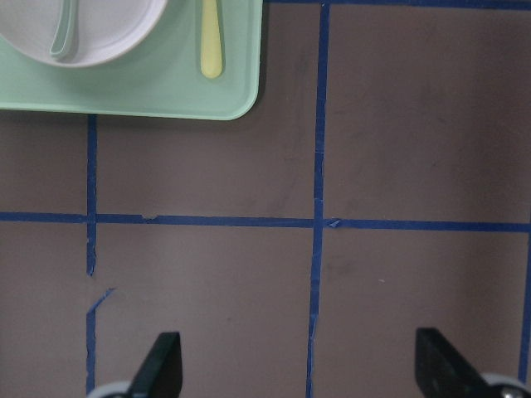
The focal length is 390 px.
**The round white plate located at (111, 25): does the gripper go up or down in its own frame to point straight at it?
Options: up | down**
up

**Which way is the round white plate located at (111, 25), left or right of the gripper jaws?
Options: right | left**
left

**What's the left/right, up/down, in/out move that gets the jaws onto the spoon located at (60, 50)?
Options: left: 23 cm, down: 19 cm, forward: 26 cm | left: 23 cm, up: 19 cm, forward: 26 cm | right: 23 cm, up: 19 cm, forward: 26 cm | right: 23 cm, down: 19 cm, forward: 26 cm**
left: 23 cm, up: 19 cm, forward: 26 cm

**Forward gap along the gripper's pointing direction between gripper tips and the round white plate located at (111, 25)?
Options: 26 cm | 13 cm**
26 cm

